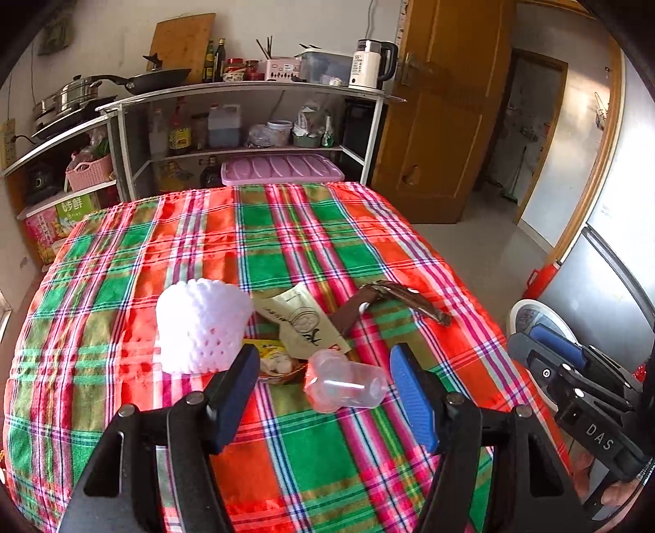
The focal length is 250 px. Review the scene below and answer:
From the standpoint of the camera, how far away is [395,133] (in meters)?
1.02

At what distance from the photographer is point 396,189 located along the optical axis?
1249 mm

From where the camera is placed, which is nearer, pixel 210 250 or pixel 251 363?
pixel 251 363

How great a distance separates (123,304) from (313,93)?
111.6cm

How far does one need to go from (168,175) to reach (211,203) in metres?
0.96

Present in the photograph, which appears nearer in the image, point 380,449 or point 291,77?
point 380,449

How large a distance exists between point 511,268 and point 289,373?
1762mm

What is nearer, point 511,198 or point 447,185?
point 447,185

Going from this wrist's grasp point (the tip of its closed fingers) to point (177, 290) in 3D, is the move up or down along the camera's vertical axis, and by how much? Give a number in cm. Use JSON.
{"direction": "up", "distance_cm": 3.0}

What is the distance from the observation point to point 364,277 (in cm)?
27.6

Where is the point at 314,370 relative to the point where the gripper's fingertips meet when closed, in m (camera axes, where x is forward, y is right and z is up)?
(0.024, -0.006, -0.021)

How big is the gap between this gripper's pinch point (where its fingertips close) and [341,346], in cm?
7.4

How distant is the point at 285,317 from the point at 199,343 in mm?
86

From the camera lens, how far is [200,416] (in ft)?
0.21

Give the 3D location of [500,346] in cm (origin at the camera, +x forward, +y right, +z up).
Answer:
(22.2, 19.4, -7.1)

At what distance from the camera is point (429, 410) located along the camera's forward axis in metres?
0.07

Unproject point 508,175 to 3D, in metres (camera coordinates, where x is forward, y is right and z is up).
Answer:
(2.536, 2.521, 1.456)

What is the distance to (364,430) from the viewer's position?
0.514 ft

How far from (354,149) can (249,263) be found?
1.09 m

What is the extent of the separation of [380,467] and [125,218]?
0.45m

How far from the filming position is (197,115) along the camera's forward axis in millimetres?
852

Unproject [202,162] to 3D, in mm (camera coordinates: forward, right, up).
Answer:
(1026, -588, 581)

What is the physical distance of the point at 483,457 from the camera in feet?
0.45

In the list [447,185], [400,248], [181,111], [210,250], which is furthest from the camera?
[447,185]

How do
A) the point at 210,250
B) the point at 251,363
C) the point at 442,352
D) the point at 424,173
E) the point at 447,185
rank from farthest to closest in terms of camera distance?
the point at 447,185
the point at 424,173
the point at 210,250
the point at 442,352
the point at 251,363

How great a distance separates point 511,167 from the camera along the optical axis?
246.4 cm

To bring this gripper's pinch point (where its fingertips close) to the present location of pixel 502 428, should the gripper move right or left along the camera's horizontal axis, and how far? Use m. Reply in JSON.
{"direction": "right", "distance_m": 0.059}
